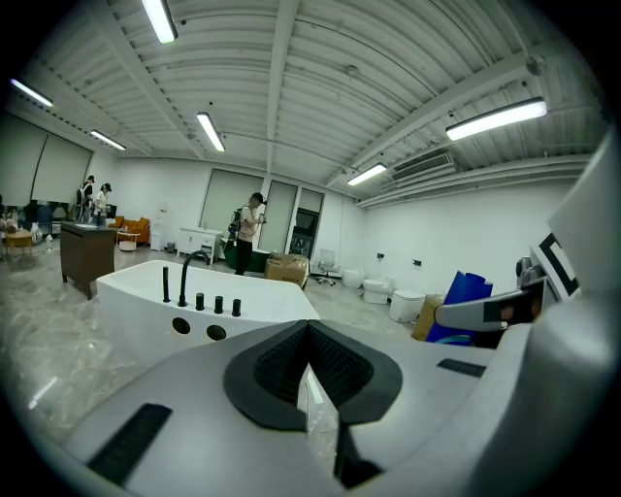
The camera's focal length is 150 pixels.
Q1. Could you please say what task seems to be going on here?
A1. It isn't clear, but a gripper is being held or moved around a large indoor room while a few people stand in the background.

Q2. depth from camera for the bathtub at (262, 306)
A2. That's 2.9 ft.

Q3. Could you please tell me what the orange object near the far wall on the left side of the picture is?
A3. It looks like an orange sofa or armchair.

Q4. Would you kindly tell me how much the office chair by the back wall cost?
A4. Sorry, the photo can't show its price.

Q5. What is the true 3D distance from the bathtub at (262, 306) to point (203, 193)?
A5. That's roughly 13.9 ft.

